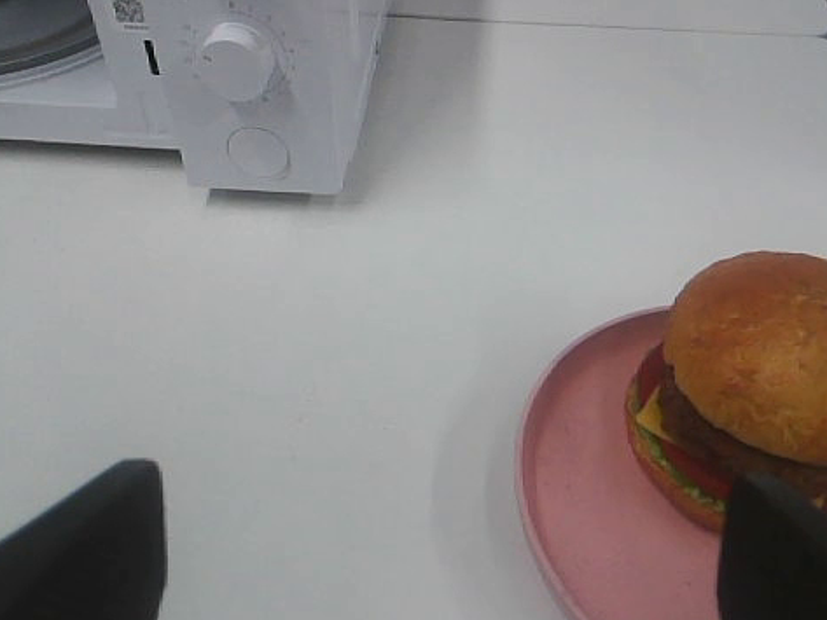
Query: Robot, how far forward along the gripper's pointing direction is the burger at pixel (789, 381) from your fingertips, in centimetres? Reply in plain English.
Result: Around 18.9 centimeters to go.
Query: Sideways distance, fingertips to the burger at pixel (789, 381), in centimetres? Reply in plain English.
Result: 12.8 centimeters to the right, roughly.
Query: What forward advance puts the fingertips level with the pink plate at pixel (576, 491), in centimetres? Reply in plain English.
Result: Around 22.7 centimeters forward.
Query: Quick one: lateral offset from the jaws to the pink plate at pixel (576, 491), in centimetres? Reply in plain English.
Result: 5.9 centimeters to the right, approximately.
